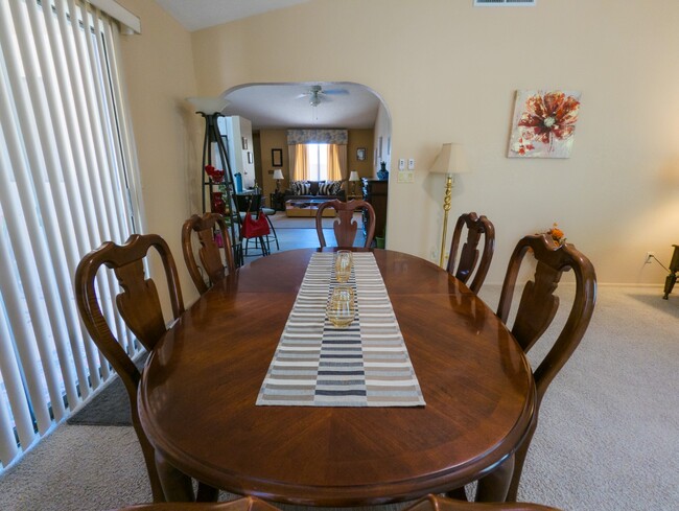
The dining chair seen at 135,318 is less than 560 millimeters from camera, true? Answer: No.
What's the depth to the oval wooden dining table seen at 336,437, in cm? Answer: ~94.3 centimeters.
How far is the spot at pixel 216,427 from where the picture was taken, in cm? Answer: ~96.3 centimeters.
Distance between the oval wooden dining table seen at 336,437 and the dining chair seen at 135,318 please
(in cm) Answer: ~87.6 centimeters.
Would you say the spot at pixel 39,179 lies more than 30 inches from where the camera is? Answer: Yes.
